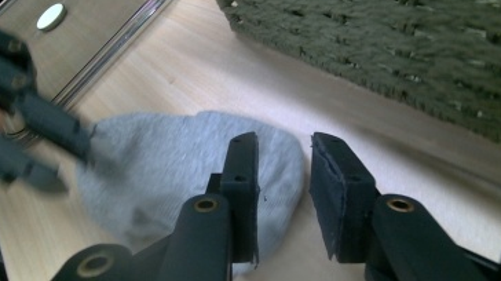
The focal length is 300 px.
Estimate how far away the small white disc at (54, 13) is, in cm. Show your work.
Actual size: about 3.6 cm
Endpoints: (39, 29), (64, 5)
Apparent size = sqrt((64 - 39)^2 + (29 - 5)^2) = 35 px
Depth = focal length * actual size / apparent size = 300 * 3.6 / 35 = 30.9 cm
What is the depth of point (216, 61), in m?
0.190
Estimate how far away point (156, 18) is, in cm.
24.2
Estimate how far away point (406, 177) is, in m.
0.117
